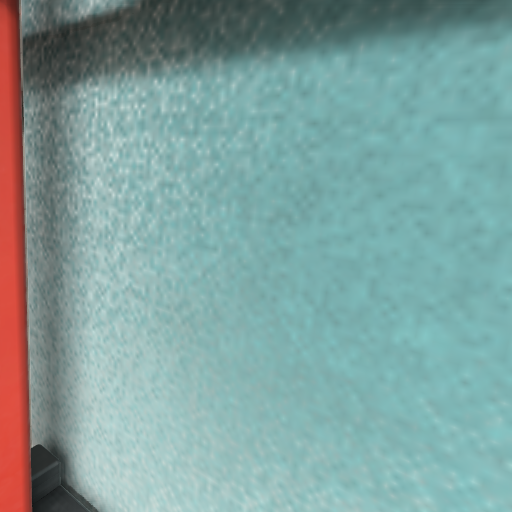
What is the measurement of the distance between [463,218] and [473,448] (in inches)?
10.19

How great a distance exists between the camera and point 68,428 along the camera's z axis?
0.79 meters

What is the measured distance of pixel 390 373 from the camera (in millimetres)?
392

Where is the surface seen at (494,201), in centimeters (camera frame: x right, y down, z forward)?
(24.5, -5.6, 32.4)

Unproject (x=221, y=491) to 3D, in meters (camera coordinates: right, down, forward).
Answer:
(-0.060, 0.412, 0.553)

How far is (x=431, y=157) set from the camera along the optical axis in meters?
0.35

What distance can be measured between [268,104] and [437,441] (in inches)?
18.74

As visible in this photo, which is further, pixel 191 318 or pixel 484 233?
pixel 191 318

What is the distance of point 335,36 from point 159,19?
310 millimetres

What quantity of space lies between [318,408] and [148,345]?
1.116 ft

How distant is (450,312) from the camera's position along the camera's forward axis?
1.161ft

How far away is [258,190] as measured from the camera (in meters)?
0.46

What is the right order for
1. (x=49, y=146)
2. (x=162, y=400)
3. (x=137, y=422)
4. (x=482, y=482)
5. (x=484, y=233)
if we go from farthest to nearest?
(x=49, y=146), (x=137, y=422), (x=162, y=400), (x=482, y=482), (x=484, y=233)

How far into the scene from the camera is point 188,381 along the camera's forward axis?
22.27 inches

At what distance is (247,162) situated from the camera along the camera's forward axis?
1.515ft

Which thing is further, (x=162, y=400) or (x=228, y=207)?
(x=162, y=400)

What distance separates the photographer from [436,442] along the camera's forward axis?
37.4 centimetres

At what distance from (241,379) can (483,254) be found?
1.225 feet

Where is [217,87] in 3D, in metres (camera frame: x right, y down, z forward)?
(-0.058, -0.253, 0.474)

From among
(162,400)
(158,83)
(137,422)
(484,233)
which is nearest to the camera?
(484,233)

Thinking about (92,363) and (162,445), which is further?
(92,363)

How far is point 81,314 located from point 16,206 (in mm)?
267

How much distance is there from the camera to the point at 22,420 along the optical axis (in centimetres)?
63.3
